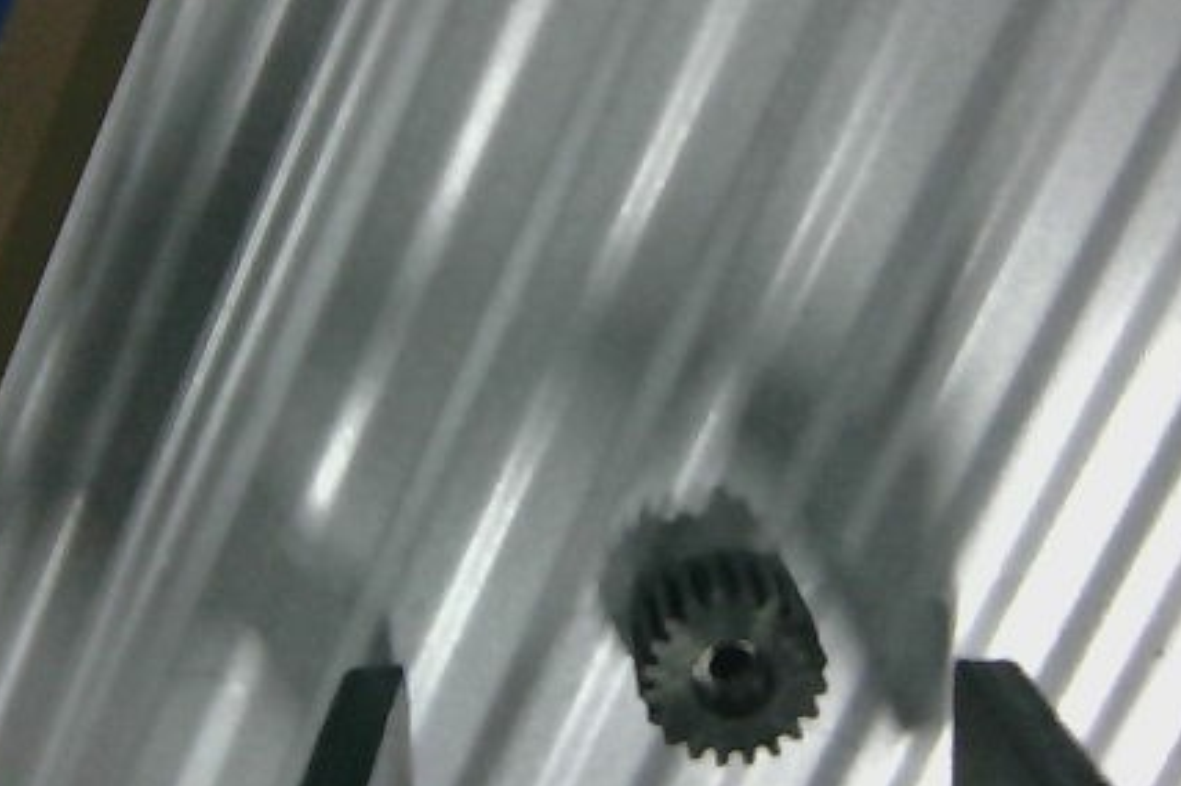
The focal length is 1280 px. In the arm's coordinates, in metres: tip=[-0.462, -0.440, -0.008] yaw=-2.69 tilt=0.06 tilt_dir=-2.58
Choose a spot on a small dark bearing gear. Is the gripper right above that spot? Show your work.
Small dark bearing gear: pixel (721, 655)
Going straight down, the gripper lands at: (676, 723)
Offset right in the image ≈ 0.005 m
Offset up in the image ≈ 0.012 m
Image right, in the arm's axes = (cos(yaw), sin(yaw)) = (cos(-2.69), sin(-2.69)) = (-0.900, -0.436)
Image up, in the arm's axes = (-sin(yaw), cos(yaw)) = (0.436, -0.900)
Move = offset right × image right + offset up × image up = 0.005 × (-0.900, -0.436) + 0.012 × (0.436, -0.900) = (0.001, -0.013) m
New position = tip + move = (-0.462, -0.440) + (0.001, -0.013) = (-0.461, -0.453) m
Distance to move = √(0.001² + (-0.013)²) = 0.013 m
Lined up (within 0.02 m)? 0.013 < 0.02, so yes
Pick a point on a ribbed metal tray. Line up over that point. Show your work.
Ribbed metal tray: pixel (854, 97)
Going straight down, the gripper lands at: (676, 723)
Offset right in the image ≈ 0.022 m
Offset up in the image ≈ 0.077 m
Image right, in the arm's axes = (cos(yaw), sin(yaw)) = (cos(-2.69), sin(-2.69)) = (-0.900, -0.436)
Image up, in the arm's axes = (-sin(yaw), cos(yaw)) = (0.436, -0.900)
Move = offset right × image right + offset up × image up = 0.022 × (-0.900, -0.436) + 0.077 × (0.436, -0.900) = (0.014, -0.079) m
New position = tip + move = (-0.462, -0.440) + (0.014, -0.079) = (-0.448, -0.519) m
Distance to move = √(0.014² + (-0.079)²) = 0.080 m
Already lined up (within 0.02 m)? 0.080 ≥ 0.02, so no
